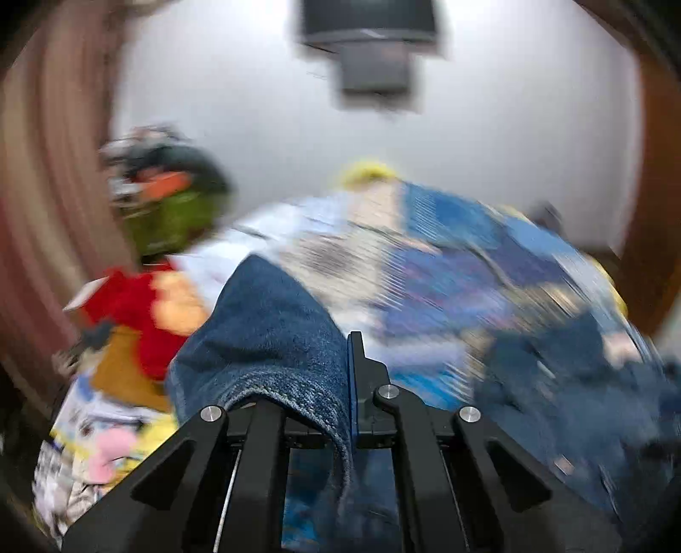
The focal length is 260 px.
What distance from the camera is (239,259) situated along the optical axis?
0.526 m

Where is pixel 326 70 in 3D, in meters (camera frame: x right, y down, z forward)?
(-0.075, -1.059, 1.061)

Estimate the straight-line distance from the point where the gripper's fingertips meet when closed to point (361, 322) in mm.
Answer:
261

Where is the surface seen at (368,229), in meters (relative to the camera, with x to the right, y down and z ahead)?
(0.062, -0.101, 0.592)

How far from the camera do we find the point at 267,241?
1.958 feet

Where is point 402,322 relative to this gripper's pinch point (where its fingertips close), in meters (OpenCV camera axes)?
(0.089, 0.036, 0.238)

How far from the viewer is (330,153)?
133.6 centimetres

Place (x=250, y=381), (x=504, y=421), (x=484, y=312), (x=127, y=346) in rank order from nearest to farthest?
1. (x=250, y=381)
2. (x=504, y=421)
3. (x=484, y=312)
4. (x=127, y=346)

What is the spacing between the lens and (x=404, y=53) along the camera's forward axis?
3.005 feet

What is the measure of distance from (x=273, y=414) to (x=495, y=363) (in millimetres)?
291

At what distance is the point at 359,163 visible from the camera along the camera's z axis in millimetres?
1353

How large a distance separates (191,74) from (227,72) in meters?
0.266

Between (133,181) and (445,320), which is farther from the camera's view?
(133,181)

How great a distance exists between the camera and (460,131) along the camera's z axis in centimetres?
117.1

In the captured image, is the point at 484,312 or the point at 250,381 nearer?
the point at 250,381

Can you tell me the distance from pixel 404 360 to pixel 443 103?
1.352 meters

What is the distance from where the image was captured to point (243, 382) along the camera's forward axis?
0.261 feet

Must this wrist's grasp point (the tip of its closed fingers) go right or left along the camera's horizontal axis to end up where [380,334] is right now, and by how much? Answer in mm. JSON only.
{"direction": "right", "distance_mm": 57}

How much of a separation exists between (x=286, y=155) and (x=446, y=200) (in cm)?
102.3

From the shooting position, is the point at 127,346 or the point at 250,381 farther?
the point at 127,346

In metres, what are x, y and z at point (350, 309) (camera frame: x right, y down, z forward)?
(0.014, 0.056, 0.405)

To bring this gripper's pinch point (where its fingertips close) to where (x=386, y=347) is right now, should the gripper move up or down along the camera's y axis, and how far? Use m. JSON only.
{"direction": "down", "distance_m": 0.070}

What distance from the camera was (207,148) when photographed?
1.326 m

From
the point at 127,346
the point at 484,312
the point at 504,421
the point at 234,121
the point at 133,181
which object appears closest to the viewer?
the point at 504,421

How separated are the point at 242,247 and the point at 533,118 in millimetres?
1664

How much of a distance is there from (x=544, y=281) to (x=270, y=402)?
447 millimetres

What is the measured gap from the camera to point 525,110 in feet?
3.303
